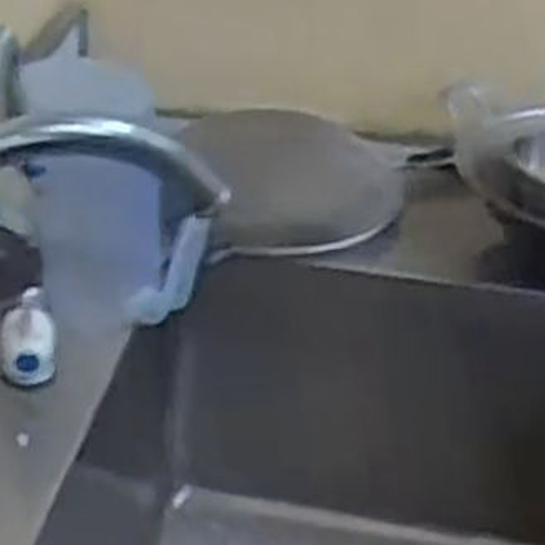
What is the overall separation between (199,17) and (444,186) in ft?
0.989

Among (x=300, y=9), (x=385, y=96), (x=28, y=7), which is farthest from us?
(x=385, y=96)

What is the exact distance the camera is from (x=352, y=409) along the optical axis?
3.731 feet

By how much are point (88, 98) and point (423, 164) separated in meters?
0.410

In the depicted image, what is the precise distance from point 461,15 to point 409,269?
0.221 m

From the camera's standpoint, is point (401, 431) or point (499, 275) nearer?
point (499, 275)

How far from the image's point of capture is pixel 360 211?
1.184 metres

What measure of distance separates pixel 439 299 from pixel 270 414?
0.208m

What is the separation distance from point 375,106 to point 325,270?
0.876 ft

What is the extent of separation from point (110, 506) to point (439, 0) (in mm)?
565

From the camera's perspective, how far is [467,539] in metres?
1.157

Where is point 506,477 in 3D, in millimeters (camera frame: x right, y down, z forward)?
(227, 200, 1141)

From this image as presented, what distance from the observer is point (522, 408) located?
1107mm

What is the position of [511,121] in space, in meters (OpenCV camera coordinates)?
(0.218, -0.137, 1.112)

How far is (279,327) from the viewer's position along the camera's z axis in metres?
1.088

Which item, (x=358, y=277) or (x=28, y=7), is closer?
(x=28, y=7)

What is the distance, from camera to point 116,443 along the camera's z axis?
1133 mm

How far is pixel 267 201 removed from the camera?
1152mm

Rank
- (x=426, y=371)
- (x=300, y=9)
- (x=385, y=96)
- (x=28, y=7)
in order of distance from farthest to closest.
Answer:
(x=385, y=96) > (x=426, y=371) > (x=300, y=9) > (x=28, y=7)

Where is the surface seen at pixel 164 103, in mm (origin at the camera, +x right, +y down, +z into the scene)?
(-116, -180, 1269)

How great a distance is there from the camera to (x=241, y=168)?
1.120m

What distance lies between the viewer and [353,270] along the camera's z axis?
41.30 inches

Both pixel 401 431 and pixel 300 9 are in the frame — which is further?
pixel 401 431
